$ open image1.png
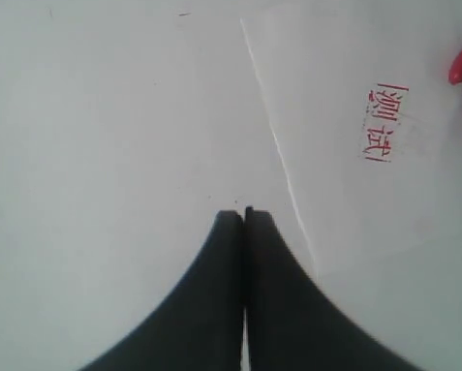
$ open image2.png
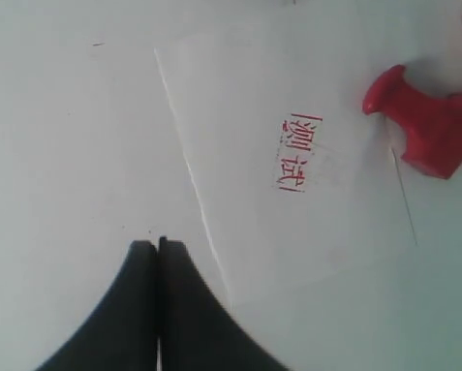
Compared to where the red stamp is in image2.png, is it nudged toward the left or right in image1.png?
right
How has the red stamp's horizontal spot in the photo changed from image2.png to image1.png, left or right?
right
